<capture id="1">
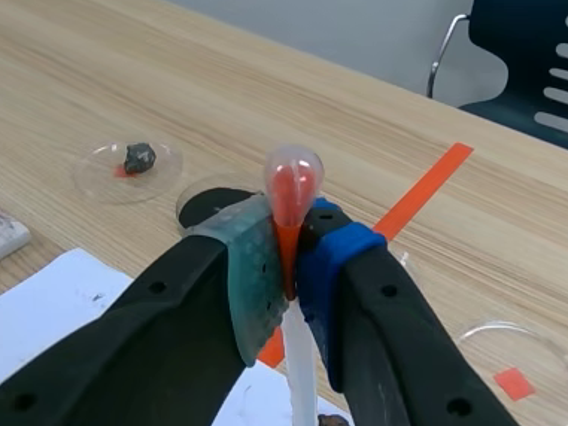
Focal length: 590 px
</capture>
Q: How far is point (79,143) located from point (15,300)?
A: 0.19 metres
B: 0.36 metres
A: A
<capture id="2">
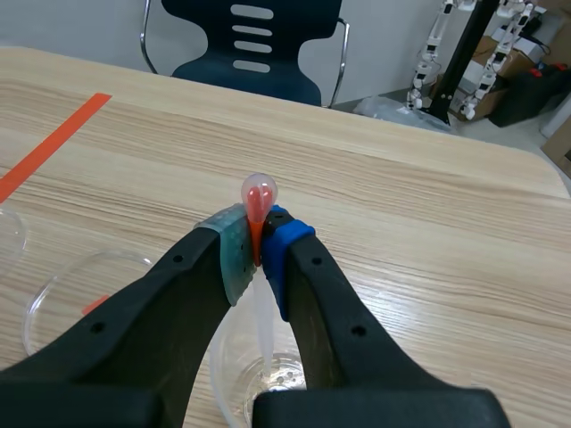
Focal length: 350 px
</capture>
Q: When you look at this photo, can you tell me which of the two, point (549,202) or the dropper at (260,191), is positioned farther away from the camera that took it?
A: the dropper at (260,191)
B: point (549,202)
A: B
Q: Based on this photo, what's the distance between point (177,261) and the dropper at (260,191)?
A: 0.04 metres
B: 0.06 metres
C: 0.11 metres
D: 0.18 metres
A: A
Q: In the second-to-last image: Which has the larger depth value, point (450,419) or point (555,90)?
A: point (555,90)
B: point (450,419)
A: A
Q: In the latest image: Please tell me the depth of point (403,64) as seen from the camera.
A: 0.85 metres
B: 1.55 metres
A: B
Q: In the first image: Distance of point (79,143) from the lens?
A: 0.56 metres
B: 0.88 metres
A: A
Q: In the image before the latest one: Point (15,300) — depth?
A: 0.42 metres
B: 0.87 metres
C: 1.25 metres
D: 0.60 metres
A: A
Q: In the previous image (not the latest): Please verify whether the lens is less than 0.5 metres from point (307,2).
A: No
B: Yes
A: A
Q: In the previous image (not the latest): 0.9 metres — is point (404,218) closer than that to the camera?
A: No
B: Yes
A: B
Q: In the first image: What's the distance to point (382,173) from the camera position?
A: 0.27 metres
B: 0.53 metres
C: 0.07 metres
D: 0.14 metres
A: B
